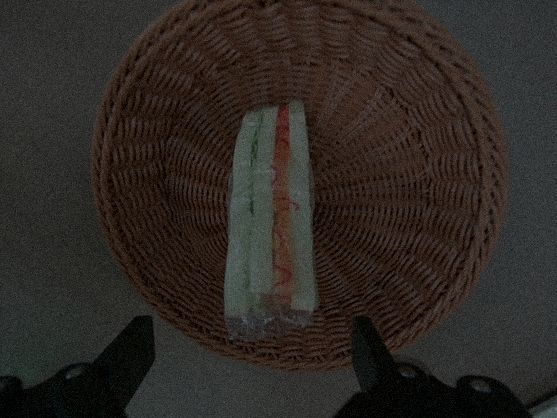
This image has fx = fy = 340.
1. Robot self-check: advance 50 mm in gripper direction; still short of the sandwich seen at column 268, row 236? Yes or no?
no
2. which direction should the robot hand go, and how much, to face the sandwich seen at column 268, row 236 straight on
right 5 mm and up 34 mm
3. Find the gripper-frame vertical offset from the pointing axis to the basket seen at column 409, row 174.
up 65 mm
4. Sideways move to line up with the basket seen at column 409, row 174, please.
right 112 mm
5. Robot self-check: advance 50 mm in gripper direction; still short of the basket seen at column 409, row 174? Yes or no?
yes
